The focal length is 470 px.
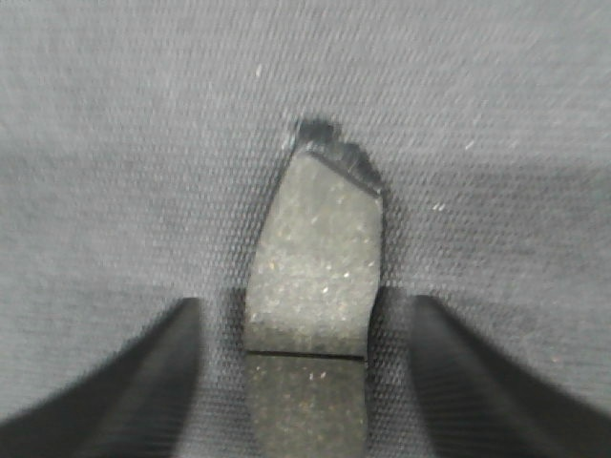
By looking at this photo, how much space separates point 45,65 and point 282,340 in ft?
0.342

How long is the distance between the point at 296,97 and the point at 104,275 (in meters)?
0.084

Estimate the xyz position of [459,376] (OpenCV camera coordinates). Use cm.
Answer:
(2.8, 2.9, 8.5)

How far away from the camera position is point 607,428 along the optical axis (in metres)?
0.065

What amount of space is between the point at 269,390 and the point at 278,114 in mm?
76

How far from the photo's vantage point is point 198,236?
0.474ft

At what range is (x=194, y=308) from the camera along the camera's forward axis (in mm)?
112

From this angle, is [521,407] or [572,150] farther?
[572,150]

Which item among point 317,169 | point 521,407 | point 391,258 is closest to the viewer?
point 521,407

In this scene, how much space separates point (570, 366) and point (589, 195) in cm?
5.1

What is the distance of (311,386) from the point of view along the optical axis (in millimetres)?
126

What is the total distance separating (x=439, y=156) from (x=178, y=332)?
0.264ft

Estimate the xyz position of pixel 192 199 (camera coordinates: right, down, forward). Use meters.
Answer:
(-0.034, -0.004, 0.142)

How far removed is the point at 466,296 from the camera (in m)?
0.137

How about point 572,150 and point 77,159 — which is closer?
point 572,150

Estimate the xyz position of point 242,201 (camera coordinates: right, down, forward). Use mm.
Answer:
(-18, -4, 140)

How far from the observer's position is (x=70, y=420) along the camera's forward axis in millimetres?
66

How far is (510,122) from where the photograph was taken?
124 mm

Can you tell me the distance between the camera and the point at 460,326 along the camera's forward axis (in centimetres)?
9.7

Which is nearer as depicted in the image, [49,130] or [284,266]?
[284,266]

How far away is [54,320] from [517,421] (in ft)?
0.482

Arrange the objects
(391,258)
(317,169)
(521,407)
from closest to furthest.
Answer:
(521,407) < (317,169) < (391,258)

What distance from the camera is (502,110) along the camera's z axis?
0.405 feet
